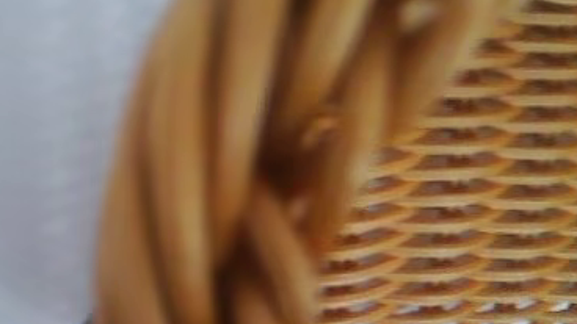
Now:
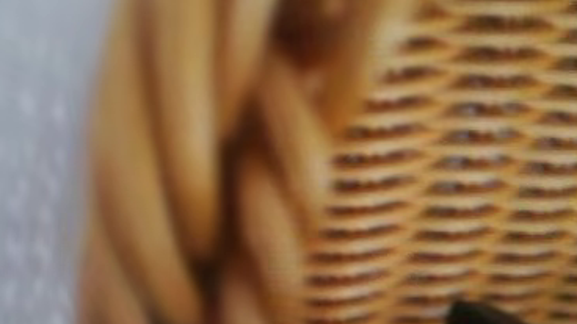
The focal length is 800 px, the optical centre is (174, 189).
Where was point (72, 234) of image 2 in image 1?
[73, 241]
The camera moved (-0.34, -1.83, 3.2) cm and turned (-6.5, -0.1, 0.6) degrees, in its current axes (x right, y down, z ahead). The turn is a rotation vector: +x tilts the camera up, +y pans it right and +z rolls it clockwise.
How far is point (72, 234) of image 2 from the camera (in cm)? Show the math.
Match in image 1: (73, 241)
Lens distortion: small
Without the rotation = (73, 241) rotated by (6.5, 0.1, -0.6) degrees = (75, 151)
Disparity in y = 151 - 234 = -83 px
Pixels from centre = 151 - 189 = -38 px
Depth = (focal length * move down - pixels from centre * move ahead) / disparity = (800 * (-1.83) - (-38) * 3.2) / (-83) = (-1464 - (-121.6)) / (-83) = -1342.4 / (-83) = 16.2 cm
